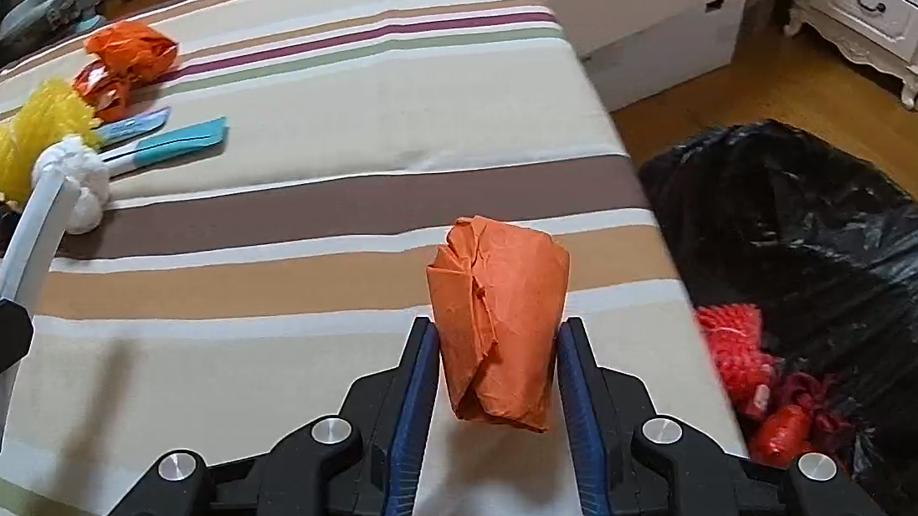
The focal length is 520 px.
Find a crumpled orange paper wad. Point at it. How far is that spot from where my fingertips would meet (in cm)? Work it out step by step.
Where the fingertips would meet: at (503, 348), depth ≈ 12.9 cm
Crumpled orange paper wad: at (499, 329), depth ≈ 11.3 cm
Ahead = object depth − fingertip depth = 11.3 − 12.9 = -1.6 cm
Right of the fingertips ≈ -0.1 cm
Down from the fingertips ≈ -0.9 cm
Straight-line distance = √(ahead² + right² + down²) = √((-1.6)² + (-0.1)² + (-0.9)²) = 1.8 cm
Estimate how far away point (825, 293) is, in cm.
30.2
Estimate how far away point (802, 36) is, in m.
1.536
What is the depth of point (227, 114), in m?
0.238
